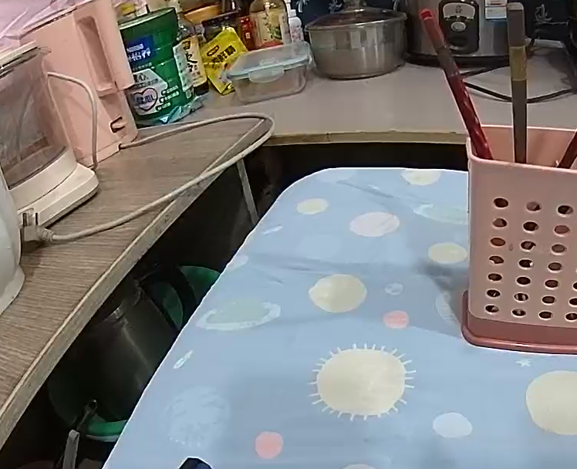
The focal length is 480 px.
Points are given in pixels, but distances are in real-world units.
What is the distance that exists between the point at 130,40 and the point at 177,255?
1.251 ft

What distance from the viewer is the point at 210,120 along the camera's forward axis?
0.692 m

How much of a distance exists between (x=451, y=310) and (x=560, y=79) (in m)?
0.596

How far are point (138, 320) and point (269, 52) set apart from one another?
0.551 m

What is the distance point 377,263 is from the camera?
0.410 meters

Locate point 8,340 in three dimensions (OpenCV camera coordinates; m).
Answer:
(-0.258, 0.079, 0.367)

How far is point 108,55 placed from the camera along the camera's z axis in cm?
61.3

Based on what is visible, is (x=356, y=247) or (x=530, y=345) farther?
(x=356, y=247)

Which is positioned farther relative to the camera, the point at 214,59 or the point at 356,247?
the point at 214,59

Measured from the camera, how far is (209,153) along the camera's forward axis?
588 millimetres

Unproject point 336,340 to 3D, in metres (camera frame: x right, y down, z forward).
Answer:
(0.035, 0.078, 0.345)

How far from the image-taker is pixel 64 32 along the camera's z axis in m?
0.588

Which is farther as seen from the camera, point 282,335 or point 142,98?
point 142,98

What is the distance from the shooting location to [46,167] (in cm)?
55.7

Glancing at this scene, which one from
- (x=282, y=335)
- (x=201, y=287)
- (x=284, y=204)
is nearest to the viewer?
(x=282, y=335)

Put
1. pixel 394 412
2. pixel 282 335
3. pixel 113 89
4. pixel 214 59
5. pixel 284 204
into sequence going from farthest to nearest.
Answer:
pixel 214 59
pixel 113 89
pixel 284 204
pixel 282 335
pixel 394 412

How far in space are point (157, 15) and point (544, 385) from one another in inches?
31.32

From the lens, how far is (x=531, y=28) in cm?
95.4

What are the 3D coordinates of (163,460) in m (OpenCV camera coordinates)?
(-0.093, 0.147, 0.291)

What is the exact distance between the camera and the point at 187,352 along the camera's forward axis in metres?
0.371

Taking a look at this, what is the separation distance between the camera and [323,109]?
2.360 feet

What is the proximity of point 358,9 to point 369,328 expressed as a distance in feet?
2.209

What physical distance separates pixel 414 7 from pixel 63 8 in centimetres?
64.4
